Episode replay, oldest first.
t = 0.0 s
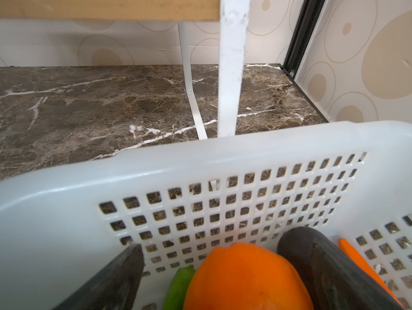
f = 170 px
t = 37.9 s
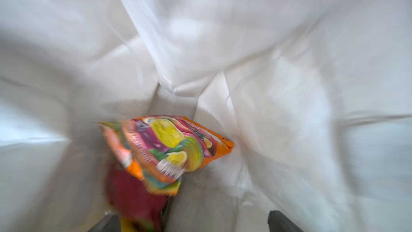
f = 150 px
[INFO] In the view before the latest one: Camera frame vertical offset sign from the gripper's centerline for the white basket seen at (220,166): up
